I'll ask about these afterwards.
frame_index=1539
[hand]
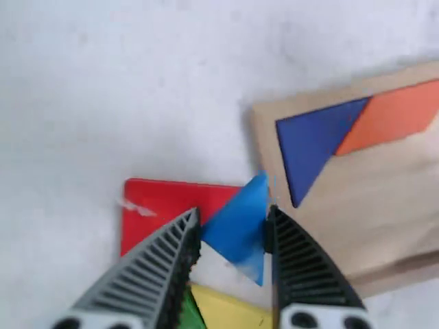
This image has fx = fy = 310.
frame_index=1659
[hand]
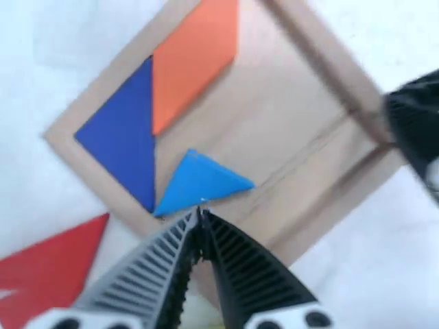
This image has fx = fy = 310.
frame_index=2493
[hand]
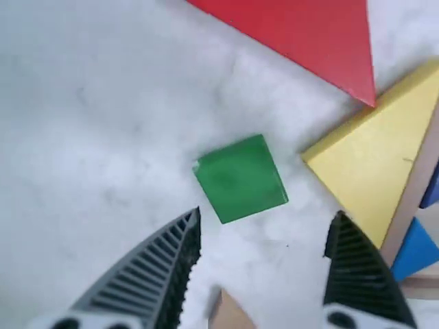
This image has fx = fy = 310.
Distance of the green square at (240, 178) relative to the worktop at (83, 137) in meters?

0.074 metres.

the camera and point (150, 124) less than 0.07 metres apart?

Nope.

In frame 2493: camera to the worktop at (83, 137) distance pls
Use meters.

0.142 metres.

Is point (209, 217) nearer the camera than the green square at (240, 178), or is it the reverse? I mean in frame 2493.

The green square at (240, 178).

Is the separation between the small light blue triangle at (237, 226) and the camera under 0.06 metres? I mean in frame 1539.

Nope.

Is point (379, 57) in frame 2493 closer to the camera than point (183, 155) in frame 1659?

Yep.

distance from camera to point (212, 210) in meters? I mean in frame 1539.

0.159 metres.

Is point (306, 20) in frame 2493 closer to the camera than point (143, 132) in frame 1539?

Yep.

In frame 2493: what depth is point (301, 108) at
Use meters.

0.133 metres.

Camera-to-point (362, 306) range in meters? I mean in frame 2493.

0.079 metres.

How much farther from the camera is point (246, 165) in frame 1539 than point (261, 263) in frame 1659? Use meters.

0.069 metres.

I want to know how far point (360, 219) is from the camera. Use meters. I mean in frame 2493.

0.149 metres.

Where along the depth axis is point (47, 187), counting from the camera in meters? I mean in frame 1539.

0.160 metres.

